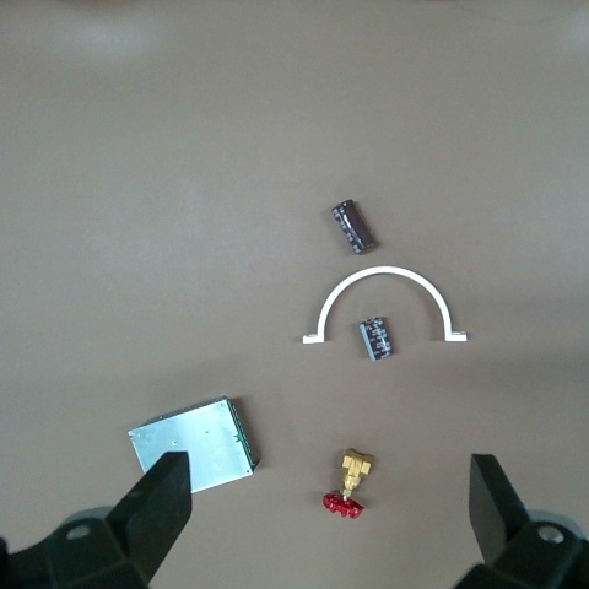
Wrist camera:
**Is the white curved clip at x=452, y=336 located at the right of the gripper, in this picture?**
Yes

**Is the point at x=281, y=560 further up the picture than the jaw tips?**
No.

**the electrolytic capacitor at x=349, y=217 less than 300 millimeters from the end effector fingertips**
No

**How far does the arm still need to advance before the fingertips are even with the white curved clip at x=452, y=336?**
About 408 millimeters, forward only.

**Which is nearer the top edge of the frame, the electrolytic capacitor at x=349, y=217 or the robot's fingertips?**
The electrolytic capacitor at x=349, y=217 is closer to the top edge than the robot's fingertips.

